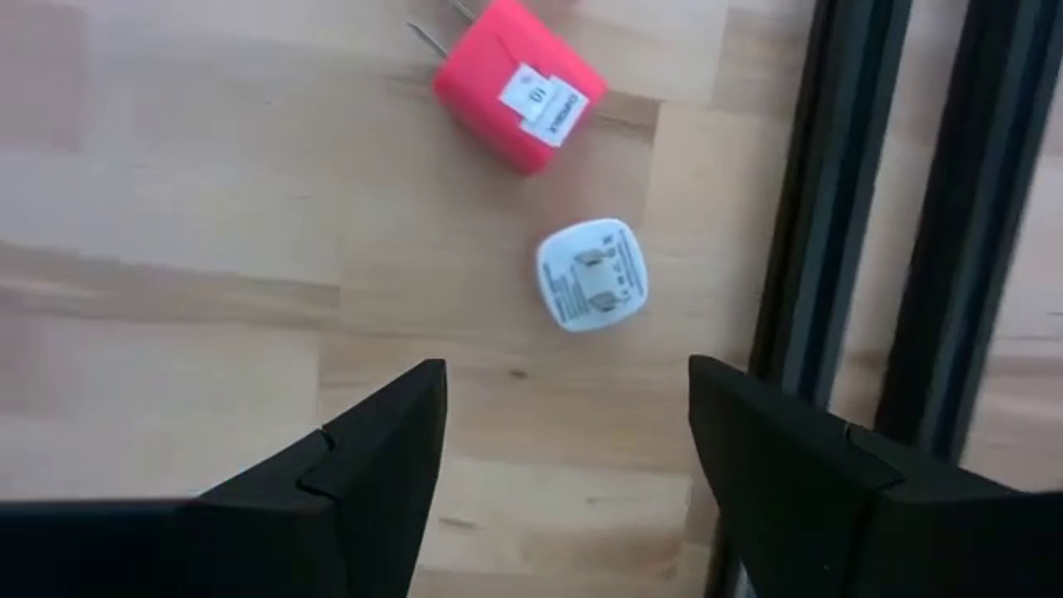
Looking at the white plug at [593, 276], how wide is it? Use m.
0.031 m
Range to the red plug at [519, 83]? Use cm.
14.5 cm
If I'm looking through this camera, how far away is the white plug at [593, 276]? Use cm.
15.4 cm
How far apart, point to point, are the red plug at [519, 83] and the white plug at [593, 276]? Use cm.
5.6 cm
